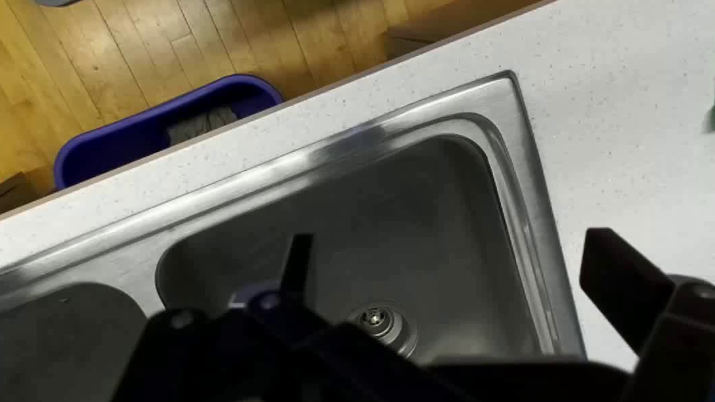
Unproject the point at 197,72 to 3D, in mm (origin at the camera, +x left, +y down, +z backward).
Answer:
(405, -324, -1243)

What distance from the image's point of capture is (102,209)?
0.454 metres

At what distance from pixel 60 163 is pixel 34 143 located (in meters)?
0.579

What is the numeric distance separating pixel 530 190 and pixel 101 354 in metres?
0.537

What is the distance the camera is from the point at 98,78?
1.211 meters

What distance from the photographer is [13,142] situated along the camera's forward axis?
1.226 m

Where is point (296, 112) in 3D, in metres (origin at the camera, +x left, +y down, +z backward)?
(0.056, -0.081, -0.452)

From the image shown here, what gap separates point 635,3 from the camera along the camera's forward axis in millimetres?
467

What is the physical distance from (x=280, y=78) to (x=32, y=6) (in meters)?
0.586

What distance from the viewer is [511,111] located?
0.482 meters

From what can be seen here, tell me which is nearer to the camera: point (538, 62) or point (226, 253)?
point (538, 62)

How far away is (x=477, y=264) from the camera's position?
26.44 inches

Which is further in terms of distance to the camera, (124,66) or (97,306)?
(124,66)

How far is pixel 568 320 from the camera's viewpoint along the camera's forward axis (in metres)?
0.579

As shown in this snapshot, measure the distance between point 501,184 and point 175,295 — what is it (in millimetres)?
363

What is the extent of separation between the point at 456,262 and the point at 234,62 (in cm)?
84.6

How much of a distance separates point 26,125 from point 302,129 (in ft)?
3.568

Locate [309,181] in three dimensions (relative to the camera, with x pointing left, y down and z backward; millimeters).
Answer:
(46, -19, -480)

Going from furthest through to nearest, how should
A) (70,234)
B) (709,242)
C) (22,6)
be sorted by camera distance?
(22,6), (709,242), (70,234)

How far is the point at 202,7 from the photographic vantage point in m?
1.196

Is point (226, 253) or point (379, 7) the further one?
point (379, 7)

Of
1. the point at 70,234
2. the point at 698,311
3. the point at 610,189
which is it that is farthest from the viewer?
the point at 610,189

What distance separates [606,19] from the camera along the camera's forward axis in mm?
468
